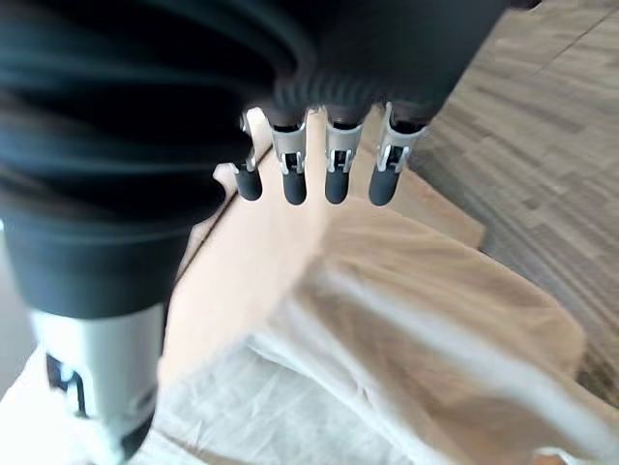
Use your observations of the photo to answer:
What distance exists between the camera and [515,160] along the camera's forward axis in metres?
0.725

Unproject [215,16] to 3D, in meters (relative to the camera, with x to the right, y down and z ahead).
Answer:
(-0.013, -0.037, 0.049)

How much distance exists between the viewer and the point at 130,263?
0.064m

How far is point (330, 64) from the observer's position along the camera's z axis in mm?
69

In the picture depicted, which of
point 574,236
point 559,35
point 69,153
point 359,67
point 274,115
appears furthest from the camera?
point 559,35

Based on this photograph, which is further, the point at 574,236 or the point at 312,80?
the point at 574,236

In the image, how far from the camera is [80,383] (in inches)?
2.92

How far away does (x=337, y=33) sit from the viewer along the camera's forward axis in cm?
6.2

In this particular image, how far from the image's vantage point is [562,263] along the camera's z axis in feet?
1.845

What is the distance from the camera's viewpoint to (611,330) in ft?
1.541

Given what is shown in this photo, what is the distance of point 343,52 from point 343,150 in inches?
3.29

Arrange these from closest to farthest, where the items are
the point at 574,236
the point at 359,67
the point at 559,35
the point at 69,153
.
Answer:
the point at 69,153 → the point at 359,67 → the point at 574,236 → the point at 559,35

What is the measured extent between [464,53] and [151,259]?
0.289 feet

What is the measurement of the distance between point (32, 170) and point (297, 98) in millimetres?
60

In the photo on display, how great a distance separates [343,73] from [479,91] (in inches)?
41.79

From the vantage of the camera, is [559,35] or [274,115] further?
[559,35]

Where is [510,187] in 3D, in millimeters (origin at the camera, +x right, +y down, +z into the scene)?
(493, -136, 702)

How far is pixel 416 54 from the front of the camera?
71 mm

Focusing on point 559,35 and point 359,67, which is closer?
point 359,67

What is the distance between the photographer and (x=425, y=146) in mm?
944

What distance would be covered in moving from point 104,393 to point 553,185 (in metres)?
0.832

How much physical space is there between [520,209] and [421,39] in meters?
0.754

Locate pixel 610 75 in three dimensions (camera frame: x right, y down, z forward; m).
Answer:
(0.705, -0.384, 0.663)
